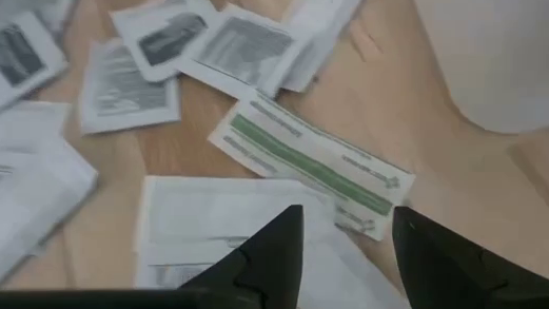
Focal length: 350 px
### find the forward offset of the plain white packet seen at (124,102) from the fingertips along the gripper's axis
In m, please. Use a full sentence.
In the gripper's forward direction, the gap from the tips to the plain white packet seen at (124,102) measures 0.072 m.

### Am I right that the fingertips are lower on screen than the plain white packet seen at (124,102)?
Yes.

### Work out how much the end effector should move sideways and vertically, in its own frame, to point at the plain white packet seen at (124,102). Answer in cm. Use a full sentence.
To center the plain white packet seen at (124,102) on the tool axis, the gripper moves 10.9 cm to the left and 2.2 cm up.

